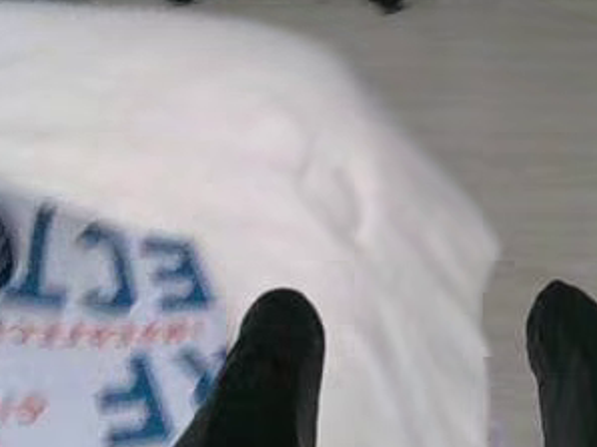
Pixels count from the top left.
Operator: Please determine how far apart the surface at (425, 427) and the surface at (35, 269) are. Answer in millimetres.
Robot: 194
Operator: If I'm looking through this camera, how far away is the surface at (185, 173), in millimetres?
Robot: 416
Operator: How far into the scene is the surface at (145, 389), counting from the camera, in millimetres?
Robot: 309
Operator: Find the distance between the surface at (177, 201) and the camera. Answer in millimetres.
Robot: 402
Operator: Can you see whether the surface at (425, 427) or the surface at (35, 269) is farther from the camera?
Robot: surface at (425, 427)
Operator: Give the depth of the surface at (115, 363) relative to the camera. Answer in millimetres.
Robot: 310
